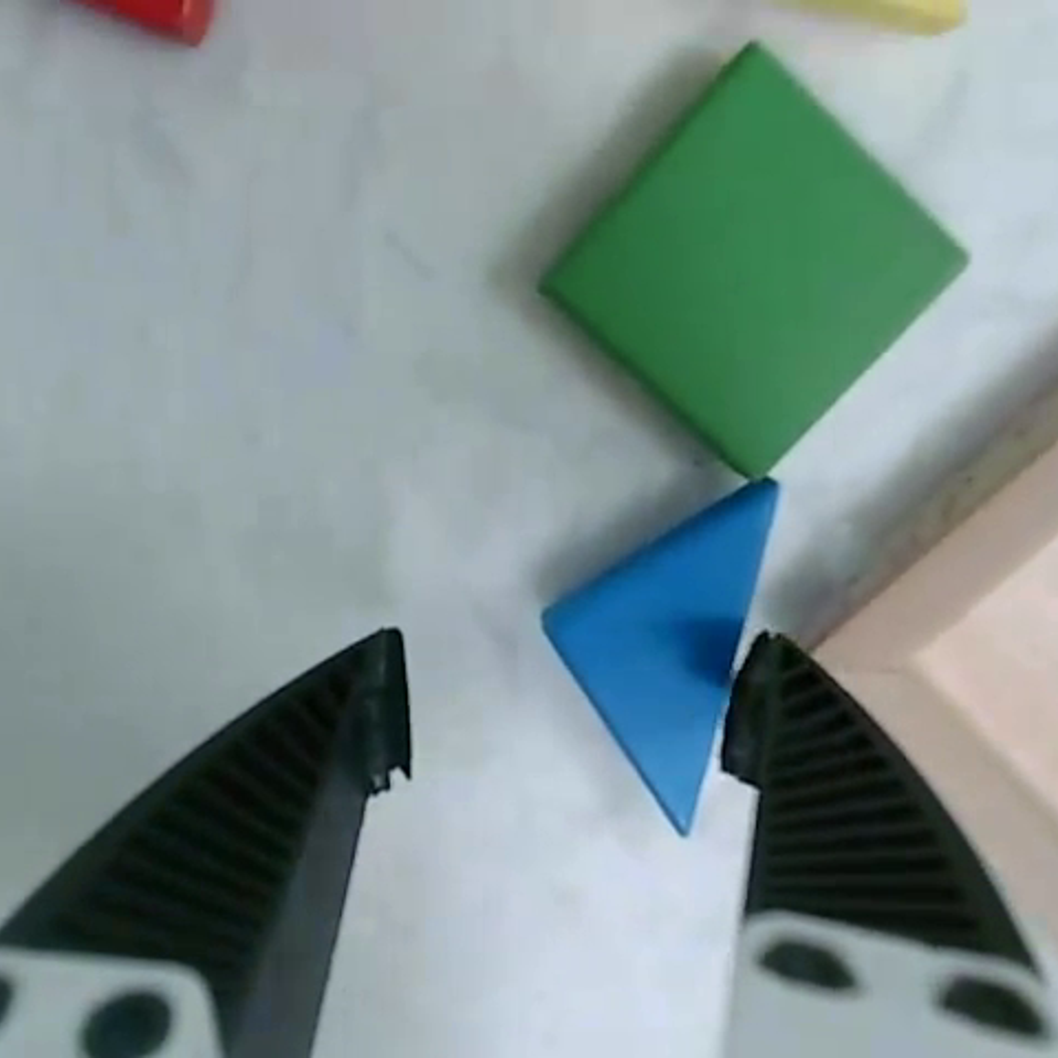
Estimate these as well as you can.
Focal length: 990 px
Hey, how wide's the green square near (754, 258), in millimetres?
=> About 36mm.
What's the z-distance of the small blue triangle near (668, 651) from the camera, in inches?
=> I'd estimate 5.1in.
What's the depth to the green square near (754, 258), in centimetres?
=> The green square near (754, 258) sits about 11.8cm away.
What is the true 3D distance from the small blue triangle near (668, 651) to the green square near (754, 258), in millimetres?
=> About 50mm.
